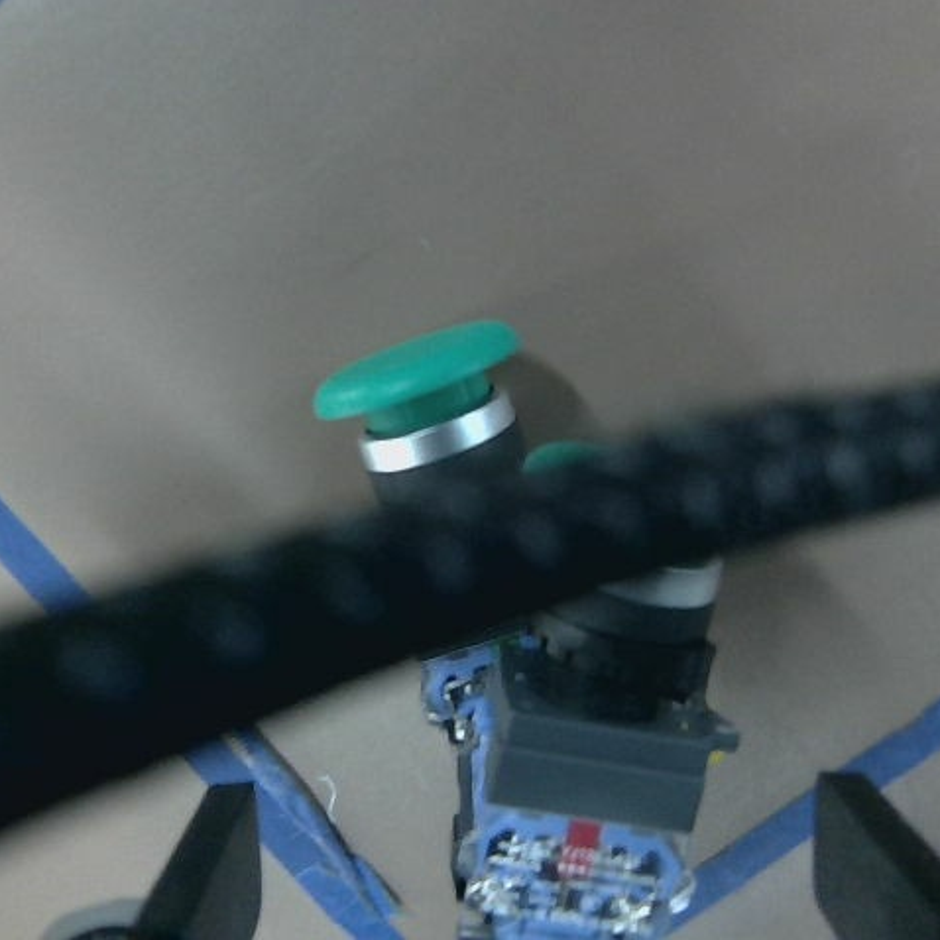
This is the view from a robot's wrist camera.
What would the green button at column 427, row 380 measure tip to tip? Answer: 3.7 centimeters
